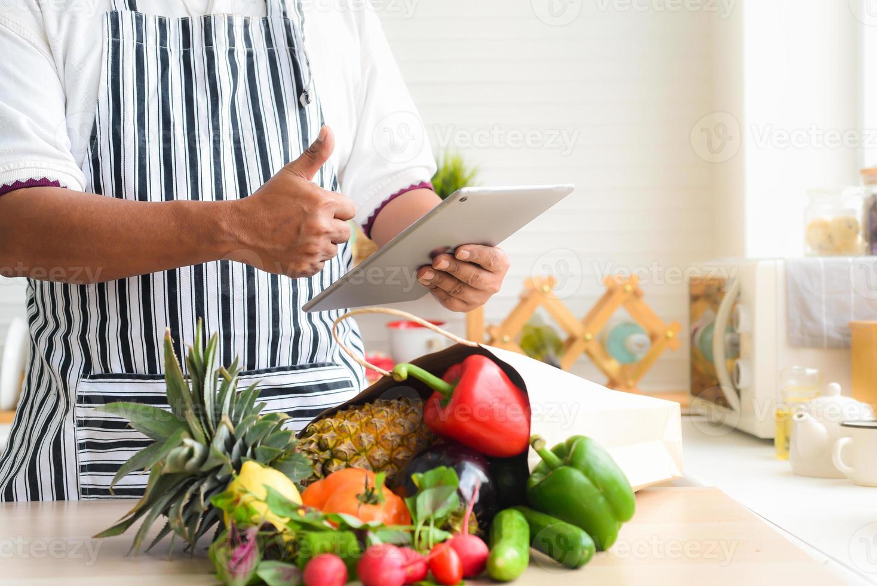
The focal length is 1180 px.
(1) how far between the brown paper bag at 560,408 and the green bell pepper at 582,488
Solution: 12.1 cm.
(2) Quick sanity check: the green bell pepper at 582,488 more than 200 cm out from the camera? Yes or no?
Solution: No.
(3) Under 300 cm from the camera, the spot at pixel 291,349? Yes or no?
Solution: Yes.
